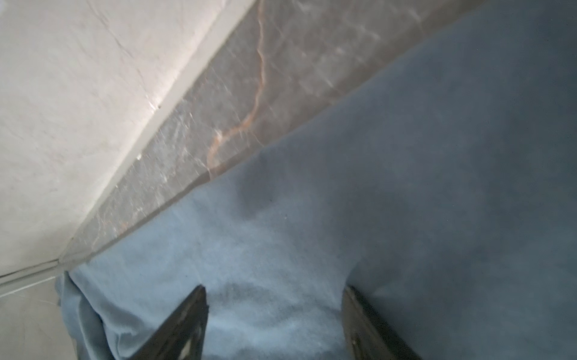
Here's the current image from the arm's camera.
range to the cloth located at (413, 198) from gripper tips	7.1 centimetres
